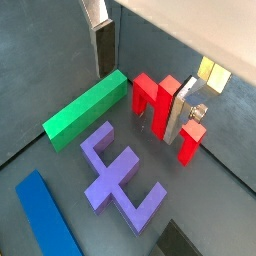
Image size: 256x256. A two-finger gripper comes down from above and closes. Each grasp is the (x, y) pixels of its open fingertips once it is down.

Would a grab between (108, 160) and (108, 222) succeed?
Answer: Yes

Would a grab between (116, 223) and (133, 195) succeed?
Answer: Yes

